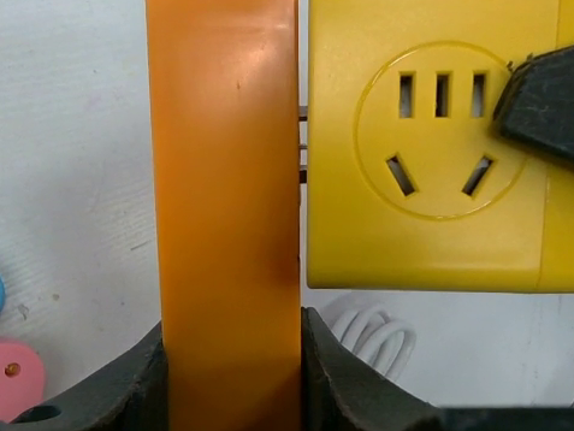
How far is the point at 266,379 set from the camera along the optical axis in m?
0.099

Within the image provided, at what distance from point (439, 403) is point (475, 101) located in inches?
11.26

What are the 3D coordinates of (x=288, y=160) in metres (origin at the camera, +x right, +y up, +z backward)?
(0.000, 0.011, -0.093)

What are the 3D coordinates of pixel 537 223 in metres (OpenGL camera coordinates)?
(0.045, -0.001, -0.085)

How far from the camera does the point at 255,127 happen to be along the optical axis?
3.62 inches

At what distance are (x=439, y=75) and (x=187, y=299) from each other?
0.065 m

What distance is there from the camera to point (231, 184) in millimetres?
93

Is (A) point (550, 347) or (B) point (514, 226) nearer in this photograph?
(B) point (514, 226)

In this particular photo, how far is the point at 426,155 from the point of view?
8.6 cm

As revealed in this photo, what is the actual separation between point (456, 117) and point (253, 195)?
0.040m

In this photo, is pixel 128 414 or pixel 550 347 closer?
pixel 128 414

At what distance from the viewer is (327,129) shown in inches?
3.45

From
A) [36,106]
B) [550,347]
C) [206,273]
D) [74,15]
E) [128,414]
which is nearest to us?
[128,414]

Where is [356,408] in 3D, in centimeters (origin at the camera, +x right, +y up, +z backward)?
(1.1, -3.0, -7.2)

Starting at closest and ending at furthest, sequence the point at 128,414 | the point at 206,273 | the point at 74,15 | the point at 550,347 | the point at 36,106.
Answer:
the point at 128,414 < the point at 206,273 < the point at 36,106 < the point at 74,15 < the point at 550,347

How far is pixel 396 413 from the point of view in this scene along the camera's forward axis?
0.230 feet

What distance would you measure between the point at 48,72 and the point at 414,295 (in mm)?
270

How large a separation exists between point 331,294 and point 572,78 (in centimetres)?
23.6

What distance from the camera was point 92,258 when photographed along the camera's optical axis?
232mm

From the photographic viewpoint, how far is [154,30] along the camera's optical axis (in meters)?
0.089

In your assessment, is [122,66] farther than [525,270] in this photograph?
Yes

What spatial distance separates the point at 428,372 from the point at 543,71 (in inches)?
11.23

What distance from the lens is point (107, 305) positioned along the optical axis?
0.753 feet
